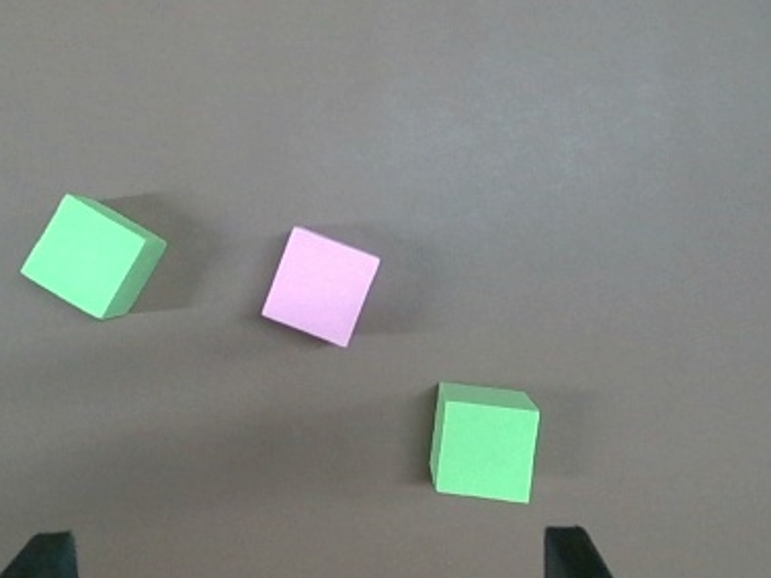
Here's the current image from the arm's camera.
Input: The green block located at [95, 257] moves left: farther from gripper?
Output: Yes
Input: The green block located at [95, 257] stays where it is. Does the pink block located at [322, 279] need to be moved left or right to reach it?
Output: Left
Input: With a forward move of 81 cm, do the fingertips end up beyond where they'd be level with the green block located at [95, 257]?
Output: Yes
